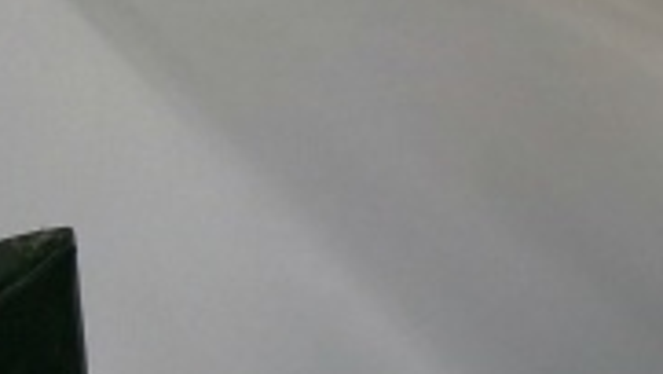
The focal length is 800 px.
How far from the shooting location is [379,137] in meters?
0.20

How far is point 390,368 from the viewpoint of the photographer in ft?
0.53

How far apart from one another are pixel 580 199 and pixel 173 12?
13.7 centimetres

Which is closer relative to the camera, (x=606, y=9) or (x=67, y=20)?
(x=606, y=9)

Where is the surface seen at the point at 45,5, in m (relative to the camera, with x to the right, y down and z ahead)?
(-0.091, -0.058, 0.262)

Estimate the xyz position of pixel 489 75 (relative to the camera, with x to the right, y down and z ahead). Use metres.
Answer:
(0.041, -0.029, 0.205)

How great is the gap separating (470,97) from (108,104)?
0.333ft

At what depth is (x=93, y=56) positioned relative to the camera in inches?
9.55

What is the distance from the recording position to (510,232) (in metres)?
0.17

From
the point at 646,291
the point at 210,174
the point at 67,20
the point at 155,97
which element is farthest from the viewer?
the point at 67,20

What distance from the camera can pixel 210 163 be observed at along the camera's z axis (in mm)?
207

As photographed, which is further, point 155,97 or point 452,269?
point 155,97

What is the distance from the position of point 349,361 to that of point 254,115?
3.02 inches

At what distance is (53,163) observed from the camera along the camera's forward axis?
21.9 centimetres

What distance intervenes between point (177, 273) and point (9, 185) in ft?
0.20

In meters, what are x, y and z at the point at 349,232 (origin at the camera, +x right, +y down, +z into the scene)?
(0.005, 0.011, 0.185)

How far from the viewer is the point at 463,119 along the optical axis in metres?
0.20

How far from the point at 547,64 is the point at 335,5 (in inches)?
2.60

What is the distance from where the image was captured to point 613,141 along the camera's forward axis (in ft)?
0.60

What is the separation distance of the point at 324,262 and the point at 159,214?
0.151 feet

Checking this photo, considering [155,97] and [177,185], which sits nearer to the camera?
[177,185]

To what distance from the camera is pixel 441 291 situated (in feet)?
0.56

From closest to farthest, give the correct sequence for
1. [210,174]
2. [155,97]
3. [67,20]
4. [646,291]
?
[646,291] < [210,174] < [155,97] < [67,20]
